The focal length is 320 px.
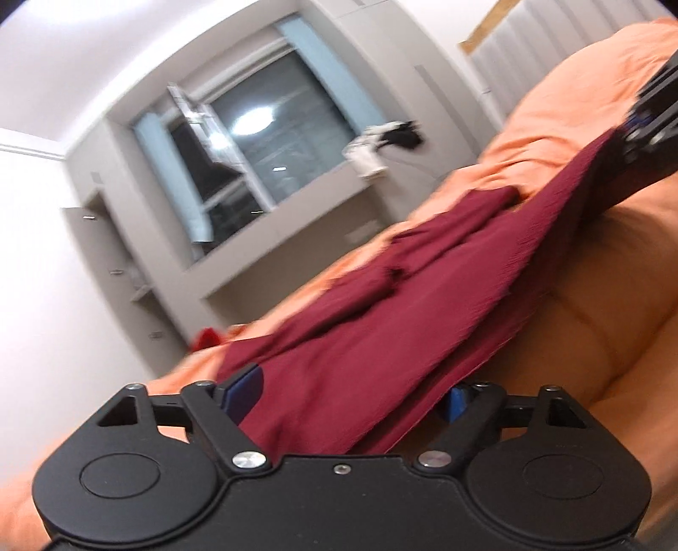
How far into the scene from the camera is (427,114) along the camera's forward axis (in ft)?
6.19

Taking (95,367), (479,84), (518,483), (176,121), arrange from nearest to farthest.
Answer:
1. (518,483)
2. (95,367)
3. (479,84)
4. (176,121)

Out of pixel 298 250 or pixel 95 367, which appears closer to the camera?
pixel 95 367

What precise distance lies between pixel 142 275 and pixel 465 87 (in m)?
2.85

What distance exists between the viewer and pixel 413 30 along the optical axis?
175.4cm

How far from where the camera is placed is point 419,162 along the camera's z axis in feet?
6.36

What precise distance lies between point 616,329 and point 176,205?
282.1cm

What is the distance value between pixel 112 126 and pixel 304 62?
1926mm

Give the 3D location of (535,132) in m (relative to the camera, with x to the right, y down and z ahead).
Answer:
(0.398, -0.339, 0.520)

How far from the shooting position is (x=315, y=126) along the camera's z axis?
269.4cm

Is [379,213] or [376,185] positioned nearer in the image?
[376,185]

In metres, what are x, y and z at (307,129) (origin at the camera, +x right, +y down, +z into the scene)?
(-0.383, -1.530, 2.691)

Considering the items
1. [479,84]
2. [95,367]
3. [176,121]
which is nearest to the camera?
[95,367]

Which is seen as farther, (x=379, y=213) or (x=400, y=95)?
(x=379, y=213)

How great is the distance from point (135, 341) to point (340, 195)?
1.75 m

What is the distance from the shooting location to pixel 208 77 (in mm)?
2273

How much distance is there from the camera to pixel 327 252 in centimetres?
255.3

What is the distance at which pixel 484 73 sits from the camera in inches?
51.32

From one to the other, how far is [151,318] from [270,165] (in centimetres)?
169.8

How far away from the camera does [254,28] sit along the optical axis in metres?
1.99

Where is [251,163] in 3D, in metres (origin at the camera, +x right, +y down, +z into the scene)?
(-0.898, -1.198, 2.679)

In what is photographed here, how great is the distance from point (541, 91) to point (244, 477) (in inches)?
34.39

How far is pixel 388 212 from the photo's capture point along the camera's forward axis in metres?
2.11
